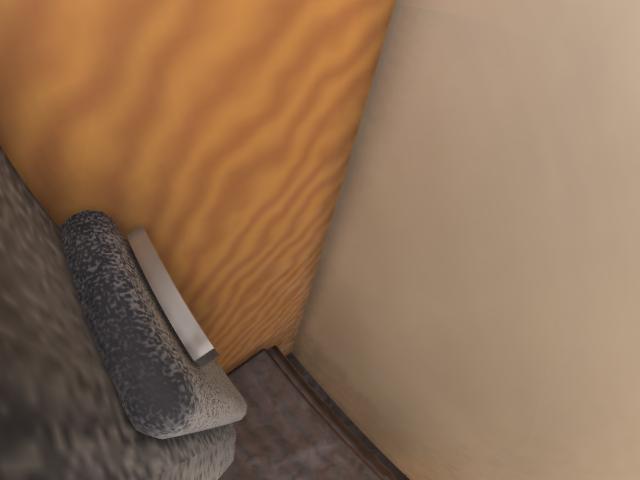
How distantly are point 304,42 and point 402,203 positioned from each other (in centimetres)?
17.4

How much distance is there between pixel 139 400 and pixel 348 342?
53.0cm

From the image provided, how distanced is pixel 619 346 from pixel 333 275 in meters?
0.40

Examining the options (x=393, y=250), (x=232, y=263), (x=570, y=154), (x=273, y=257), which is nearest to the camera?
(x=570, y=154)

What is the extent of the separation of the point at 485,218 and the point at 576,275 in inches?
3.38

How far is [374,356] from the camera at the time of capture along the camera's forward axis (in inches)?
20.58

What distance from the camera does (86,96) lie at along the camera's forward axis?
0.312ft

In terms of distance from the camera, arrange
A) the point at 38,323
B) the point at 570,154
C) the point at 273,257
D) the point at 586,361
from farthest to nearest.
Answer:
the point at 273,257, the point at 586,361, the point at 570,154, the point at 38,323

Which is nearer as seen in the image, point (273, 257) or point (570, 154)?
point (570, 154)

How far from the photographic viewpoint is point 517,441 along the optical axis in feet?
0.98

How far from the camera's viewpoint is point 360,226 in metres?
0.36

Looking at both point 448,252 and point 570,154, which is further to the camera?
point 448,252

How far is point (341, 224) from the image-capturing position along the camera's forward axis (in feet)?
1.27

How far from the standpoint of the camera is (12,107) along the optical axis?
69 millimetres

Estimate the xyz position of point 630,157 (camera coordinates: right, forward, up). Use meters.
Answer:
(0.175, 0.103, 0.046)

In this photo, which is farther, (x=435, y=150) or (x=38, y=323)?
(x=435, y=150)

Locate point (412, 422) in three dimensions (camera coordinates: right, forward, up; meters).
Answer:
(0.198, 0.553, -0.391)

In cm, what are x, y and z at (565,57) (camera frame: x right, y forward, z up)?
(13.6, 10.8, 10.1)

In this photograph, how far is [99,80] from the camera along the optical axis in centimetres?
9.5

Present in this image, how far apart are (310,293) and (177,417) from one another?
0.51 meters

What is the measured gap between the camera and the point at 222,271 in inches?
11.80

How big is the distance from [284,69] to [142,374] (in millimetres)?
177

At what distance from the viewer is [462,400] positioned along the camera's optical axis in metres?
0.36
